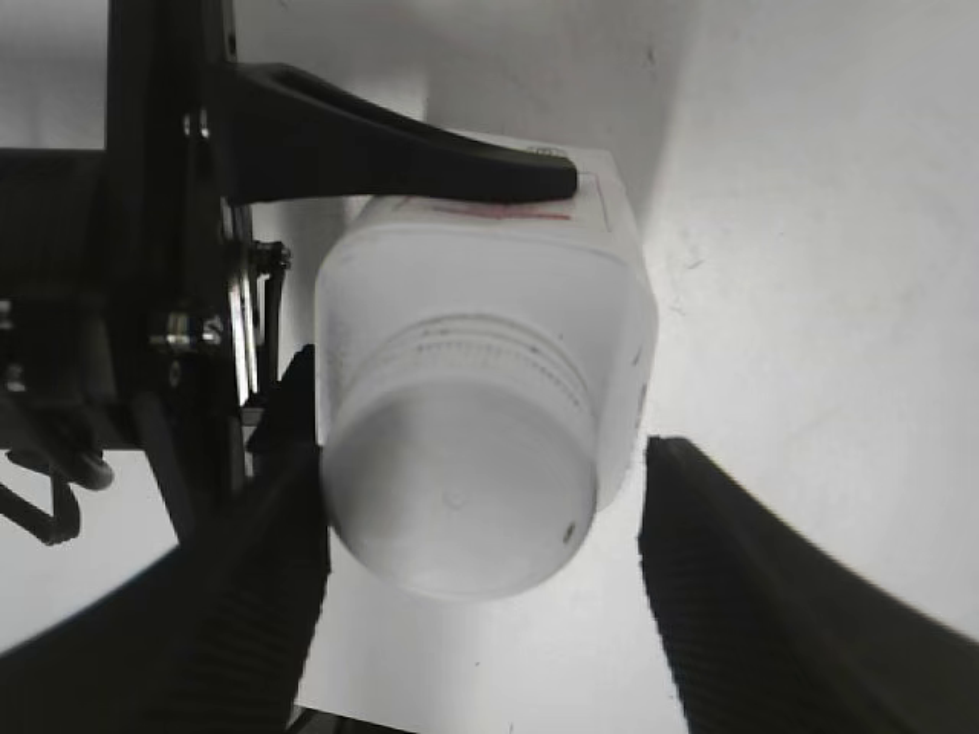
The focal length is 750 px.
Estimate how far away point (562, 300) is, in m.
0.119
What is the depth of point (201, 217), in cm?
15.1
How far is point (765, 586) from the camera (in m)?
0.078
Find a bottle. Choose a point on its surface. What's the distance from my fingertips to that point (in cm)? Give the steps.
Where the fingertips would meet: at (485, 496), depth ≈ 12.1 cm
Bottle: at (487, 329), depth ≈ 11.0 cm
Ahead = object depth - fingertip depth = 11.0 - 12.1 = -1.1 cm
Right of the fingertips ≈ 0.0 cm
Down from the fingertips ≈ -2.7 cm
Total distance = √(ahead² + right² + down²) = √((-1.1)² + 0.0² + (-2.7)²) = 2.9 cm
